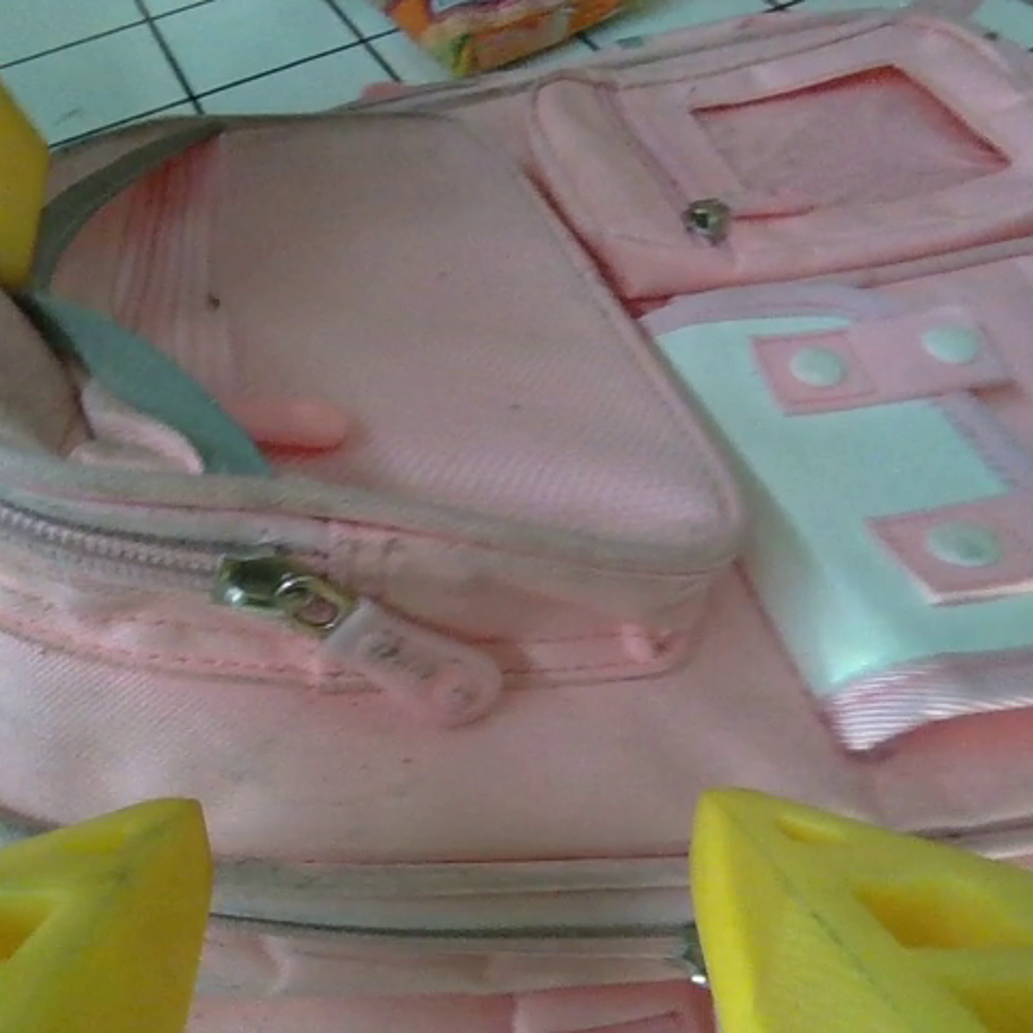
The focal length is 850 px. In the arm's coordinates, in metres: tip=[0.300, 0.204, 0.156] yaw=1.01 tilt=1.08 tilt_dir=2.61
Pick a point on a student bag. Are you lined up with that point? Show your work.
Student bag: at (386, 282)
Where the gripper would land if it went straight down: (457, 916)
Gap right in the picture ≈ -0.015 m
Gap up in the picture ≈ 0.150 m
Picture right, in the arm's axes = (cos(yaw), sin(yaw)) = (cos(1.01), sin(1.01)) = (0.532, 0.847)
Picture up, in the arm's axes = (-sin(yaw), cos(yaw)) = (-0.847, 0.532)
Move = gap right × picture right + gap up × picture up = -0.015 × (0.532, 0.847) + 0.150 × (-0.847, 0.532) = (-0.135, 0.067) m
Target = tip + move = (0.300, 0.204) + (-0.135, 0.067) = (0.165, 0.271) m
Distance to move = √((-0.135)² + 0.067²) = 0.151 m
Lined up (within 0.02 m)? 0.151 ≥ 0.02, so no
